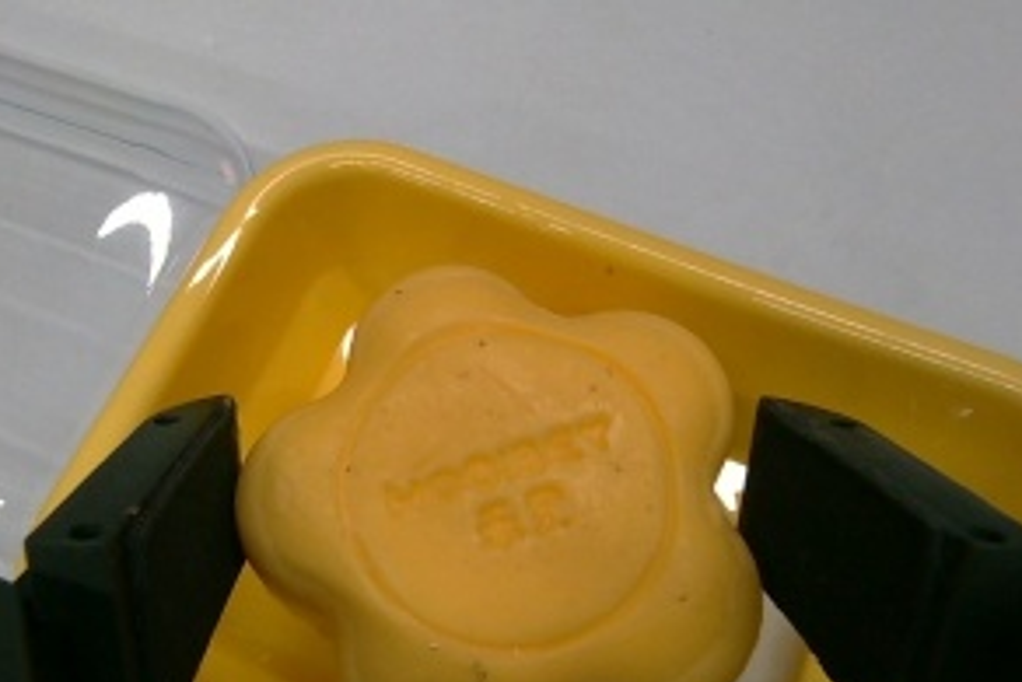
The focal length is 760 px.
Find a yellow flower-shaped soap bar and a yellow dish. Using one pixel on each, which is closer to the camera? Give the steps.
Yellow flower-shaped soap bar: pixel (481, 512), depth ~ 7.5 cm
Yellow dish: pixel (362, 211), depth ~ 11.8 cm
Depths: 7.5 < 11.8
Answer: yellow flower-shaped soap bar
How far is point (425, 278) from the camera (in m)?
0.087
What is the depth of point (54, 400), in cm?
14.3
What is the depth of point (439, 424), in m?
0.077
